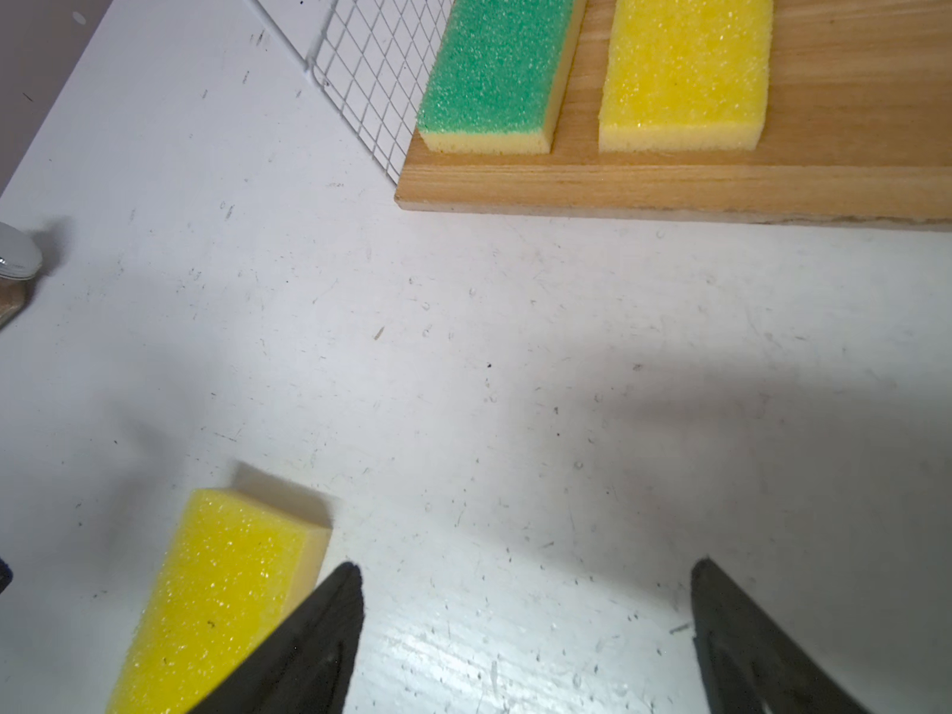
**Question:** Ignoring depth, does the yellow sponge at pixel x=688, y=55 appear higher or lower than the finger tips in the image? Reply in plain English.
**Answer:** The yellow sponge at pixel x=688, y=55 is higher in the image.

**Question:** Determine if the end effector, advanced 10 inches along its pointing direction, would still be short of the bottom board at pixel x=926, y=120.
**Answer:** no

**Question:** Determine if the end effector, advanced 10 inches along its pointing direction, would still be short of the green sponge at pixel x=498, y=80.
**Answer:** no

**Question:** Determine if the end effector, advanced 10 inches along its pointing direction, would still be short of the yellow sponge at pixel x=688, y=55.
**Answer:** no

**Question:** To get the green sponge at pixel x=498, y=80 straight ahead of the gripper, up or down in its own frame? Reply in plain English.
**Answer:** For pointing at the green sponge at pixel x=498, y=80, the required vertical shift in gripper coordinates is up.

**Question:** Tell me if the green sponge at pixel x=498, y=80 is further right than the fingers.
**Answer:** no

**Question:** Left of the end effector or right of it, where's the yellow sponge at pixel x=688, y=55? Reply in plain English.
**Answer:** In this image, the yellow sponge at pixel x=688, y=55 sits on the gripper's right.

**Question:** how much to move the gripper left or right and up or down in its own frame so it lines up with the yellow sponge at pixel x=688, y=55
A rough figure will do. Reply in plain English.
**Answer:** To center the yellow sponge at pixel x=688, y=55 on the tool axis, the gripper moves 7 centimetres right and 12 centimetres up.

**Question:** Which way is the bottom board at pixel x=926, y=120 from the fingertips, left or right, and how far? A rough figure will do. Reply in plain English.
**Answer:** The lateral shift required before the jaws line up with the bottom board at pixel x=926, y=120 is 17 centimetres right.

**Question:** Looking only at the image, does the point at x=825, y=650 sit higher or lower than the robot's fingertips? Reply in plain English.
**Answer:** The point at x=825, y=650 is lower in the image.

